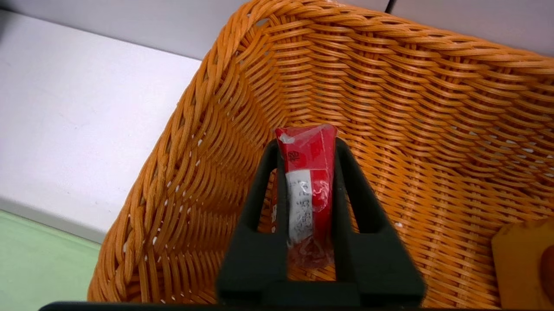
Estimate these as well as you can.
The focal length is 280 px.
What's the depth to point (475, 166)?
196 millimeters
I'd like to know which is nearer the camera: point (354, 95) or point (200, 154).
point (200, 154)
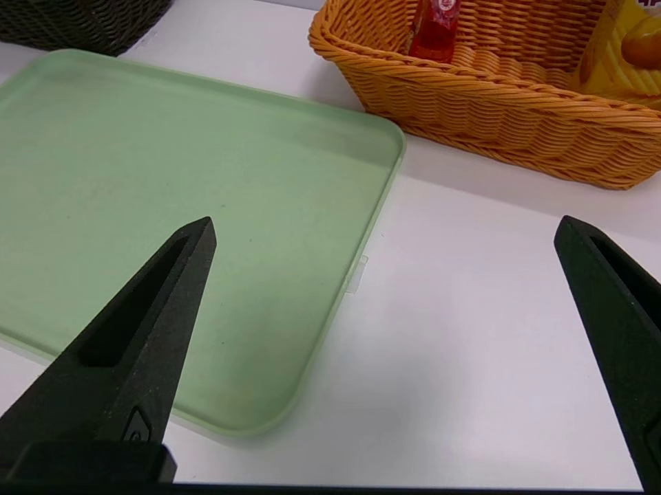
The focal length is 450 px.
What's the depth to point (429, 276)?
305 millimeters
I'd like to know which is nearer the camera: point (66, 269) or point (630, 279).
point (630, 279)
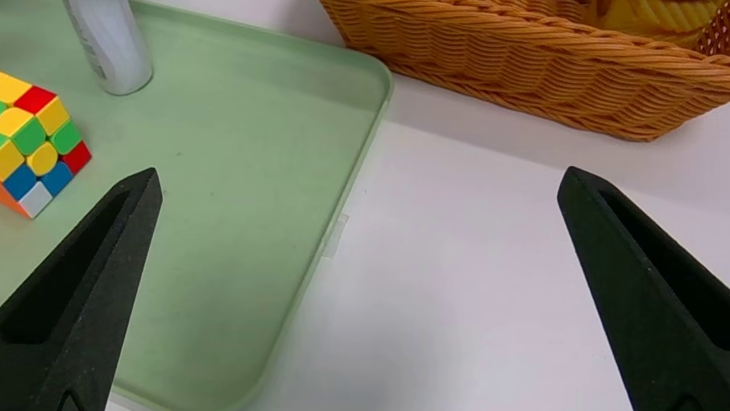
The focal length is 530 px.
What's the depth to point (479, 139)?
366 millimeters
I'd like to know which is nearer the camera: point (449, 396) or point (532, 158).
point (449, 396)
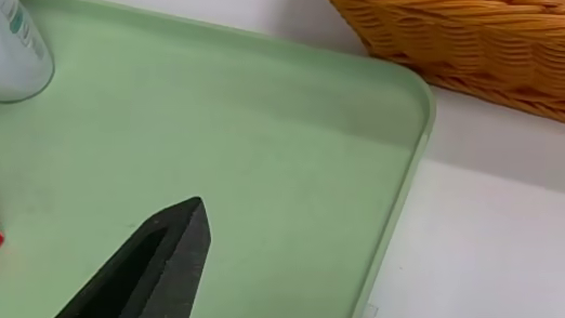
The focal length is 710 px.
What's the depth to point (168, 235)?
114 millimeters
